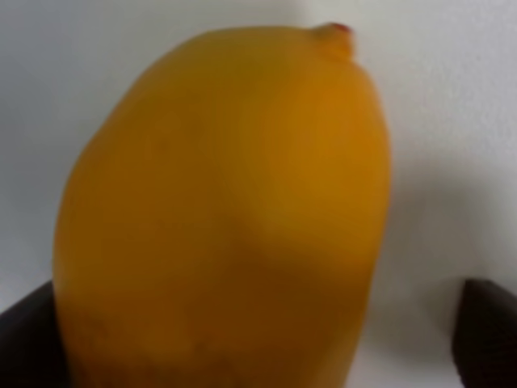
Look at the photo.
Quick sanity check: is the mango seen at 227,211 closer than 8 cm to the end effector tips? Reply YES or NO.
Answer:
YES
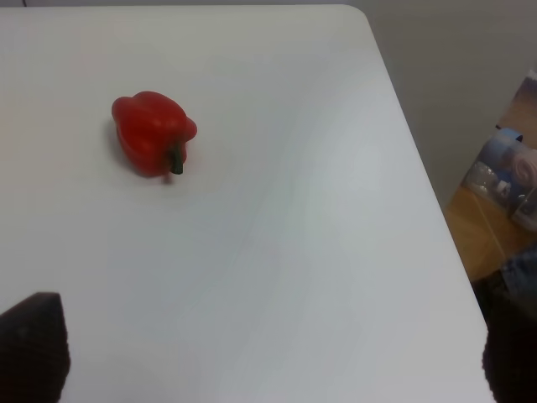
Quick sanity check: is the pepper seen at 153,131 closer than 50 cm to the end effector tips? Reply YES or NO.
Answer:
YES
